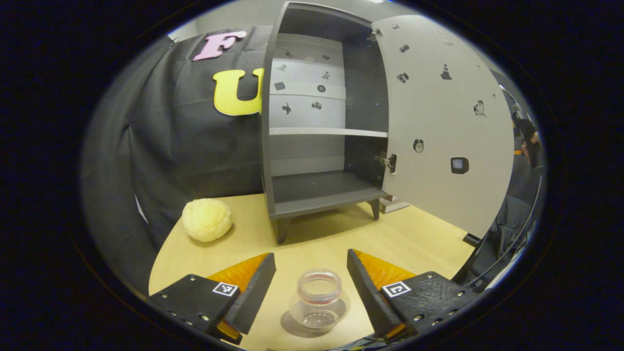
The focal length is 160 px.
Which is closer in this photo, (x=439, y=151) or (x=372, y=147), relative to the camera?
(x=439, y=151)

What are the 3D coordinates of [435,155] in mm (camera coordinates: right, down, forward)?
(280, -59, 264)

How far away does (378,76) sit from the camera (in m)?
0.395

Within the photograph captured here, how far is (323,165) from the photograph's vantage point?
0.644 m

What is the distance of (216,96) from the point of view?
0.541 m

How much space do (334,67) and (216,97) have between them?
1.921ft

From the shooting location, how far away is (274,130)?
0.291 metres

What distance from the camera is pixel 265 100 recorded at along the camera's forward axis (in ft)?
0.837

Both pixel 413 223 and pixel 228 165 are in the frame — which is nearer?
pixel 413 223

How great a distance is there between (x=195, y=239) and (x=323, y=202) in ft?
1.296

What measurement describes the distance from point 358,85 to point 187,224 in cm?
81.4

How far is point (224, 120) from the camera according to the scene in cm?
58.9

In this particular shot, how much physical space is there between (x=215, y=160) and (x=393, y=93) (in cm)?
76.6

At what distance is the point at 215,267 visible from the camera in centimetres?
27.7

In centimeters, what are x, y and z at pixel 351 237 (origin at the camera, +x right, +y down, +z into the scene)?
(12.1, 19.9, 42.3)

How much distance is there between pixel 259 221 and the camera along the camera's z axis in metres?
0.509

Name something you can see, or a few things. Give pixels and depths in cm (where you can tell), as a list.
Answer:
- cabinet door (438, 122)
- yellow ball (206, 219): 33.5 cm
- bottle (319, 306)

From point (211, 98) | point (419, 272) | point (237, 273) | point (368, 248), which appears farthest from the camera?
point (211, 98)
